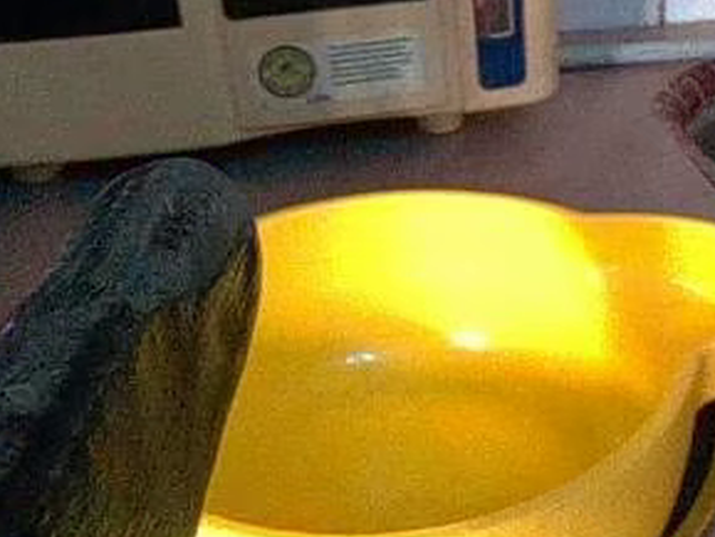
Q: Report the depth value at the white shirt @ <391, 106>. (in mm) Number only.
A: not found
Q: How far is the spot at pixel <629, 147> from where the picture was taken? (in mm) Number only.
A: 375
Q: Depth of the spot at pixel <129, 268> from the viewer? (in mm) Number only.
A: 83
Q: How far does the camera sit from the bowl @ <458, 444>? (in mm) Number only.
A: 211
